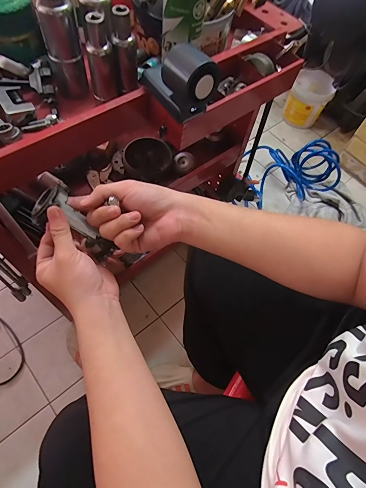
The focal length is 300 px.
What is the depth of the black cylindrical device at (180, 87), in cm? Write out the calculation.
Endpoints: (158, 64), (203, 112)
Actual size ≈ 9.1 cm
Size in the image = √((203 − 158)² + (112 − 64)²) = 66 px
Depth = focal length × actual size ÷ size in the image = 300 × 9.1 ÷ 66 = 41.4 cm
